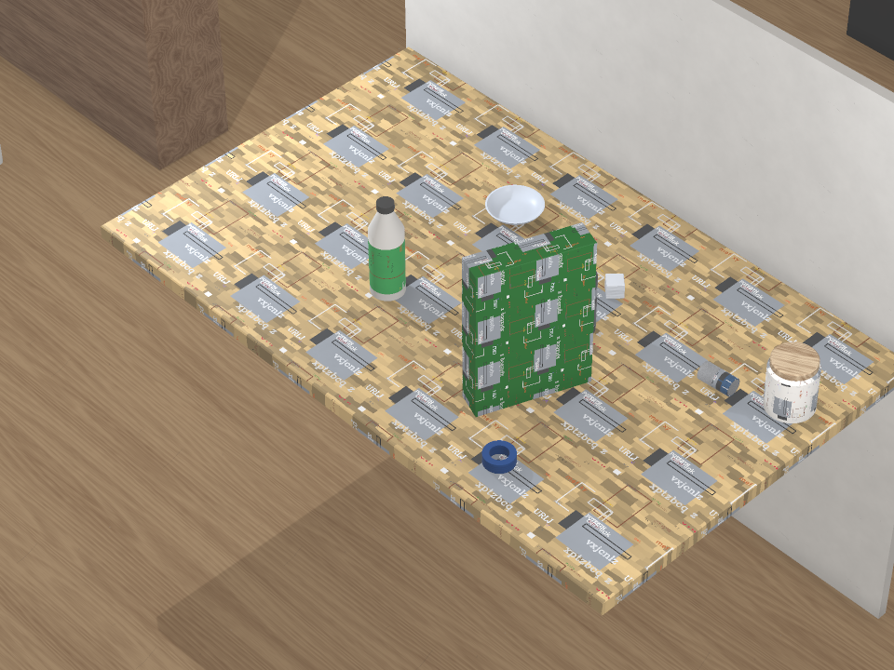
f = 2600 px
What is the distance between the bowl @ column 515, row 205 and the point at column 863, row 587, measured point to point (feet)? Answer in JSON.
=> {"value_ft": 3.0}
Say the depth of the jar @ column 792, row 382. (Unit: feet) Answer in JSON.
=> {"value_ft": 13.2}
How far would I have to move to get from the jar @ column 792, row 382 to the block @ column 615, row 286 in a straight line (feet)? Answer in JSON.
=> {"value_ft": 1.3}
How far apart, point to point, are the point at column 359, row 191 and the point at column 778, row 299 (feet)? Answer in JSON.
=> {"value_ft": 2.5}
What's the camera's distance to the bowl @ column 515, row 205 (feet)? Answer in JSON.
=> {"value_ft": 14.7}
